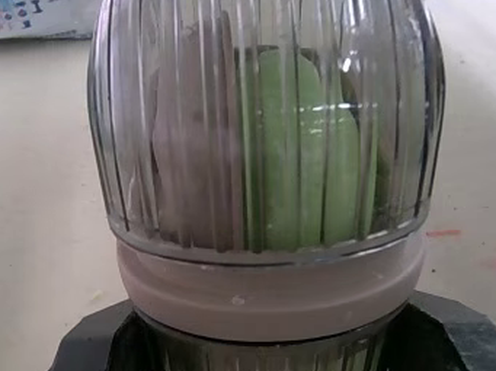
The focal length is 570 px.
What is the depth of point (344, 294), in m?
0.070
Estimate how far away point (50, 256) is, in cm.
20.9
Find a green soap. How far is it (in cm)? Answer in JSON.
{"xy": [298, 122], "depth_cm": 6.4}
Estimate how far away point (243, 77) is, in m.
0.064
